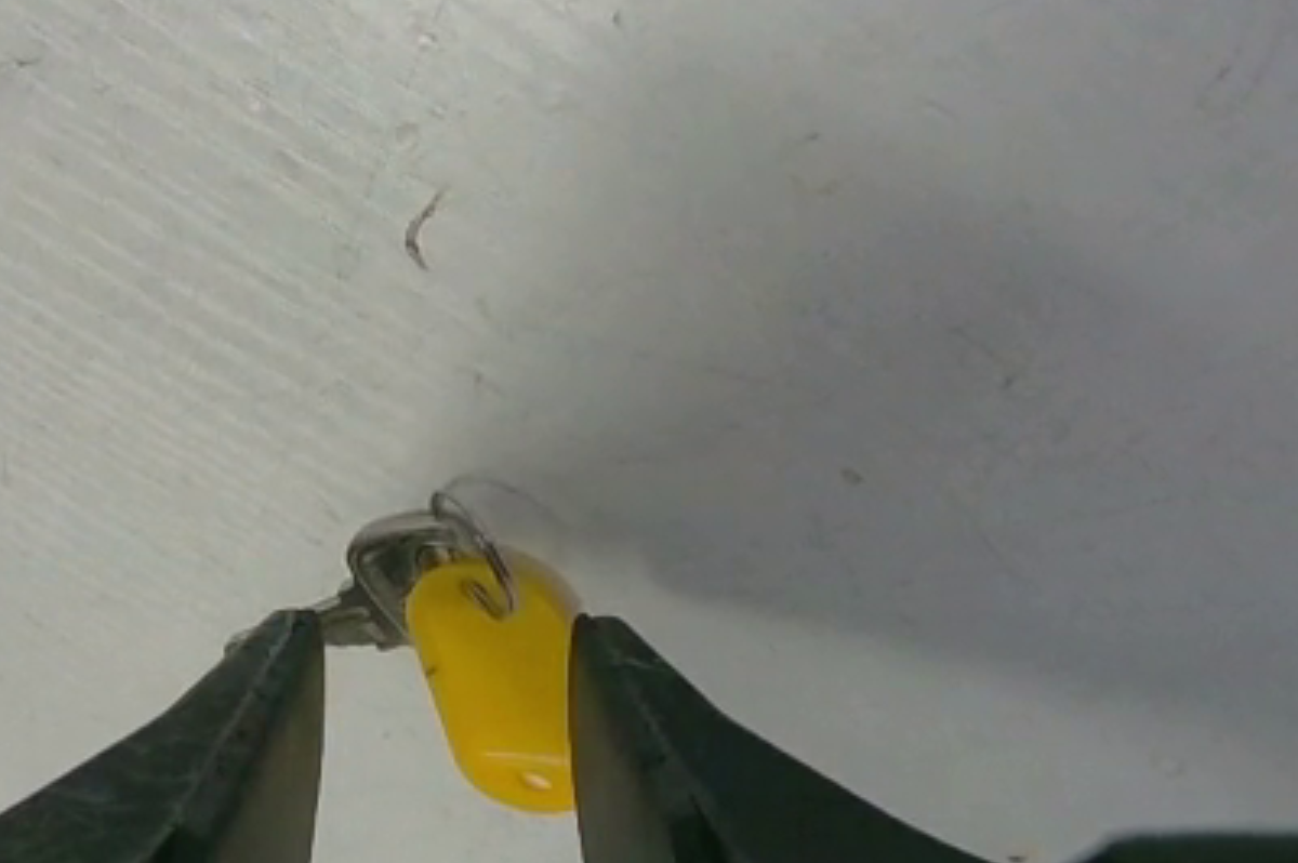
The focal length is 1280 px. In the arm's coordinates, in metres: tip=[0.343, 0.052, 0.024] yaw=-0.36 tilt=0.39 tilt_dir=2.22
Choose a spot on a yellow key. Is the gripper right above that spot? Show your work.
Yellow key: at (491, 644)
Where the gripper would land: (487, 547)
Error right in the picture: about 0.002 m
Error up in the picture: about -0.012 m
Picture right, in the arm's axes = (cos(yaw), sin(yaw)) = (cos(-0.36), sin(-0.36)) = (0.936, -0.352)
Picture up, in the arm's axes = (-sin(yaw), cos(yaw)) = (0.352, 0.936)
Move = error right * picture right + error up * picture up = 0.002 * (0.936, -0.352) + (-0.012) * (0.352, 0.936) = (-0.002, -0.012) m
Target = tip + move = (0.343, 0.052) + (-0.002, -0.012) = (0.341, 0.040) m
Distance to move = sqrt((-0.002)^2 + (-0.012)^2) = 0.012 m
Lined up (within 0.02 m)? 0.012 < 0.02, so yes
